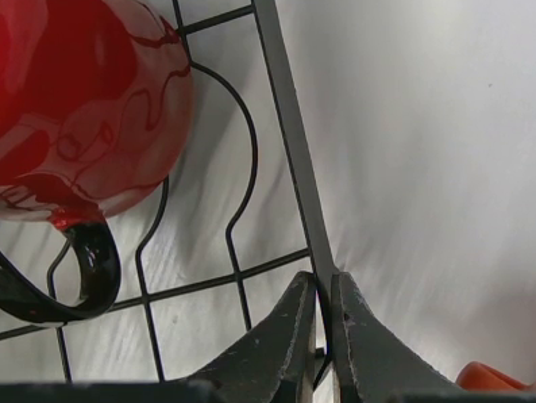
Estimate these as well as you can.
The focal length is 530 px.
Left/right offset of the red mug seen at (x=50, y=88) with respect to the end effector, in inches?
left by 2.4 in

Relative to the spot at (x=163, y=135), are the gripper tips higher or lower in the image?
lower

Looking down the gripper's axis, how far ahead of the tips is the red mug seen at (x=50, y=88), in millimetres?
17 mm

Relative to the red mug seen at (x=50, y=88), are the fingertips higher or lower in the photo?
lower

